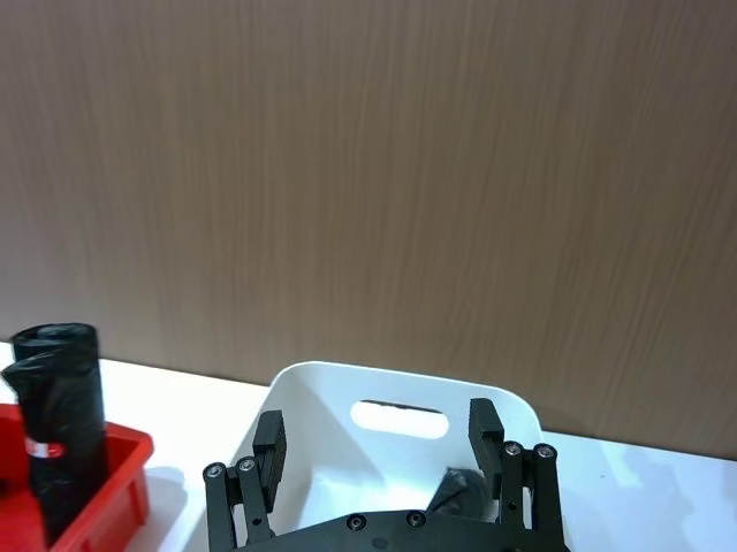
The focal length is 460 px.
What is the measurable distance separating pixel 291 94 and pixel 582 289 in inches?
12.00

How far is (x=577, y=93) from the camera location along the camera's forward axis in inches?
13.48

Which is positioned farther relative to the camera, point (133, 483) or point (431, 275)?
point (431, 275)

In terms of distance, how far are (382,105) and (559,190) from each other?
0.161m

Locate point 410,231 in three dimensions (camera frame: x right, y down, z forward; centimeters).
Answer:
(4.0, -4.1, 41.1)

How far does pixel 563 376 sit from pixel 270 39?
0.406m

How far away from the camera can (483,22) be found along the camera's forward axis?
1.095ft

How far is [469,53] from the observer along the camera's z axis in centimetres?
34.4

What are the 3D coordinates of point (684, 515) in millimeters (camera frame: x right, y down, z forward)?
(278, 209, 393)

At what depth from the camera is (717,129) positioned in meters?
0.336

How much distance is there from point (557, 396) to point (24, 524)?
18.46 inches

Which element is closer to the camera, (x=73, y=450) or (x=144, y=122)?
(x=73, y=450)

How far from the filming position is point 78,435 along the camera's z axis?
294 mm

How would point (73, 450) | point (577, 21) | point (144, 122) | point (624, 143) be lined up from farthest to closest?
point (144, 122) > point (624, 143) > point (577, 21) > point (73, 450)

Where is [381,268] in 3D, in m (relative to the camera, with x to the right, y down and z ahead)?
(0.014, -0.008, 0.430)

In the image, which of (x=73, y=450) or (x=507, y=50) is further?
(x=507, y=50)

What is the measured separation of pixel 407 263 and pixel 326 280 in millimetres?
81

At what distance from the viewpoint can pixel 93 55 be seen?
0.392m

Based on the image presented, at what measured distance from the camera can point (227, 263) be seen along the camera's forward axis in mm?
456

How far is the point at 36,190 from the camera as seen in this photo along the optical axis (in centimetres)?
45.6

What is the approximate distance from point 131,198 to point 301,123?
0.191m

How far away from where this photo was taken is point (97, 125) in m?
0.417

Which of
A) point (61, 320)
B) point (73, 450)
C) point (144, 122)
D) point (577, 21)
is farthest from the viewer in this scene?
point (61, 320)
